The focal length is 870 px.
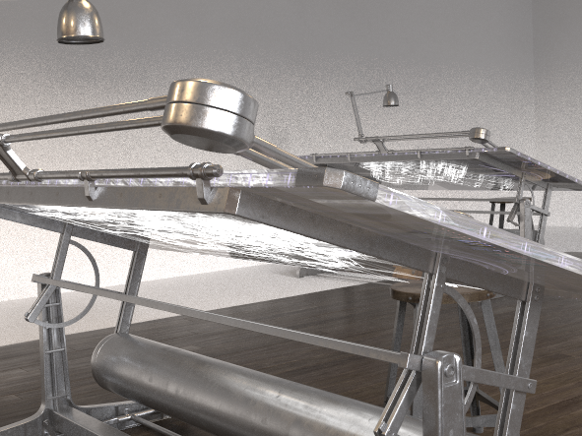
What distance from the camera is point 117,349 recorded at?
2767 millimetres

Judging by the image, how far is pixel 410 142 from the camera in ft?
28.0

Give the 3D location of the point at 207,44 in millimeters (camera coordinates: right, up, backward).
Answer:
(-679, 1405, -7068)

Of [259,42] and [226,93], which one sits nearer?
[226,93]

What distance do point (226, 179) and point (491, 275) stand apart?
61cm

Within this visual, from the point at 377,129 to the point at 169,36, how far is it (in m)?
2.33

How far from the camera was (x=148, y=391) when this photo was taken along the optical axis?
256cm

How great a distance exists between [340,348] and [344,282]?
4.63 meters

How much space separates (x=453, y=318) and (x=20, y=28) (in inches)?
143

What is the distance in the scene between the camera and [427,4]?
28.3ft

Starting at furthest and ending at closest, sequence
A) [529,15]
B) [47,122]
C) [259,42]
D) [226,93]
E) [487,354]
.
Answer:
[529,15] → [259,42] → [487,354] → [47,122] → [226,93]

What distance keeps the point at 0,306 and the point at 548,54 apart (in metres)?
6.43

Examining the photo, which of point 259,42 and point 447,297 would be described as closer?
point 447,297

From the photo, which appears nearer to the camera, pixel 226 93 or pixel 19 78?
pixel 226 93

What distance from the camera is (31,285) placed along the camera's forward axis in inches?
245

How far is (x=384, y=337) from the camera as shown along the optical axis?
435 centimetres

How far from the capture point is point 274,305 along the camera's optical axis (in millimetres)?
5398

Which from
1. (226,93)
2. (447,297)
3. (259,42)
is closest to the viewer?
(226,93)

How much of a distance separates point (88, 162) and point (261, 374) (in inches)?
177

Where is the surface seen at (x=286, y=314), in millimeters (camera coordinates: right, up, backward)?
(-29, -562, -5074)

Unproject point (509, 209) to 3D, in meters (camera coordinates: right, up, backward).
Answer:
(2.37, 0.10, -9.48)

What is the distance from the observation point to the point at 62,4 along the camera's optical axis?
6.30 m

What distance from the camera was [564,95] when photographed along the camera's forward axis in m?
9.38
